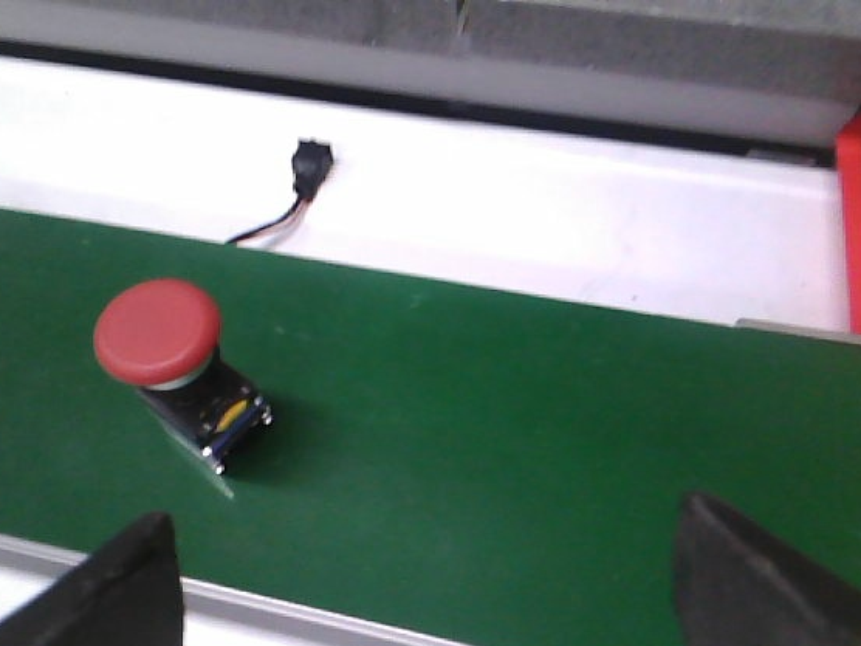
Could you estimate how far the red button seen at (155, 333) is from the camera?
Approximately 0.222 m.

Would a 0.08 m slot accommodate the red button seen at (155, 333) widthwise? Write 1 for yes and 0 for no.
1

